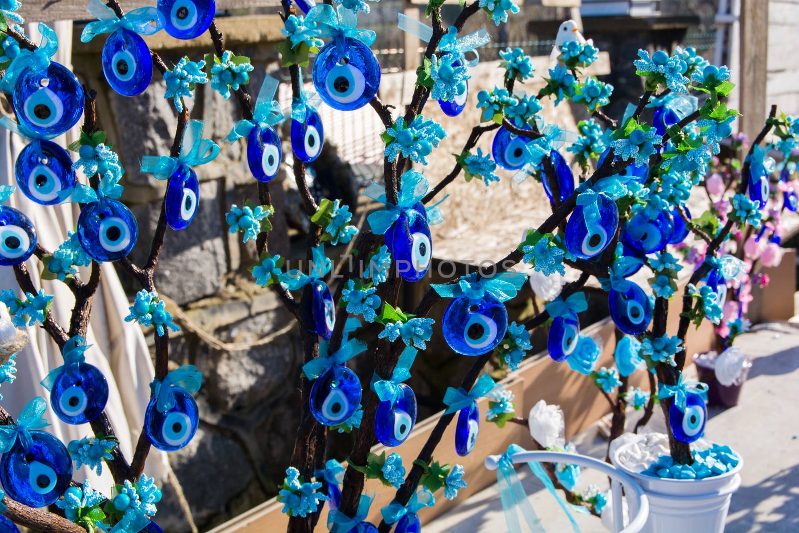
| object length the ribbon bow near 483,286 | 6.2 centimetres |
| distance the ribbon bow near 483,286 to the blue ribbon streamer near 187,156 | 22.3 centimetres |
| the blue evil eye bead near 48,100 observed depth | 73.9 centimetres |
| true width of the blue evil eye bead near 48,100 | 4.4 centimetres |
